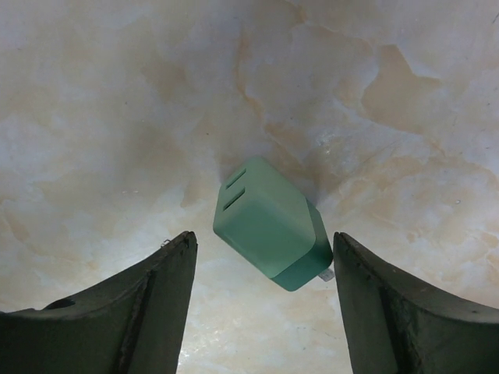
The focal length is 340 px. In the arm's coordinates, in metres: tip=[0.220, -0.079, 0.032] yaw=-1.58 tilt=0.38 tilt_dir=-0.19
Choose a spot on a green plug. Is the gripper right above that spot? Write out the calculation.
Green plug: pixel (267, 222)
Spot straight below the gripper: (262, 230)
Error right in the picture ≈ 0.000 m
Error up in the picture ≈ 0.019 m
Picture right, in the arm's axes = (cos(yaw), sin(yaw)) = (cos(-1.58), sin(-1.58)) = (-0.009, -1.000)
Picture up, in the arm's axes = (-sin(yaw), cos(yaw)) = (1.000, -0.009)
Move = error right × picture right + error up × picture up = 0.000 × (-0.009, -1.000) + 0.019 × (1.000, -0.009) = (0.019, 0.000) m
Target = tip + move = (0.220, -0.079) + (0.019, 0.000) = (0.239, -0.079) m
Length of the move = √(0.019² + 0.000²) = 0.019 m
Lined up (within 0.02 m)? 0.019 < 0.02, so yes
